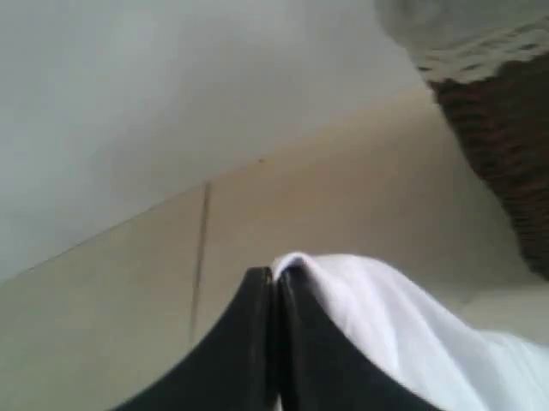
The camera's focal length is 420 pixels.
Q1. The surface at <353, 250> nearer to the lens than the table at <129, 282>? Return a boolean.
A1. true

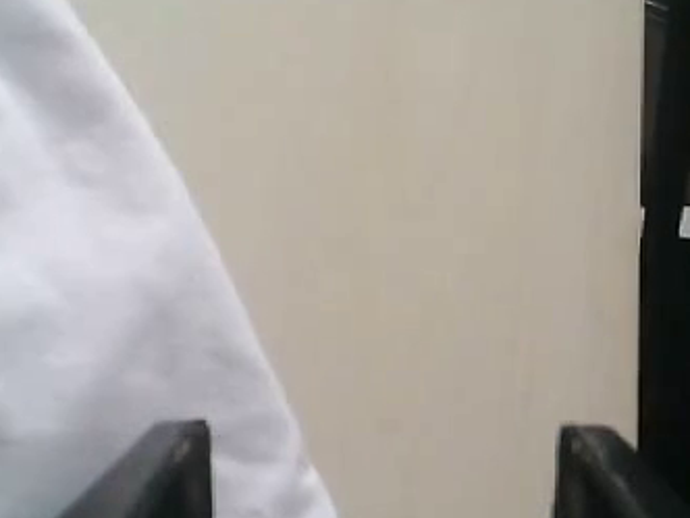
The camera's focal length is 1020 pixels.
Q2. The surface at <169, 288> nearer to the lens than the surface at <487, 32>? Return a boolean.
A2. true

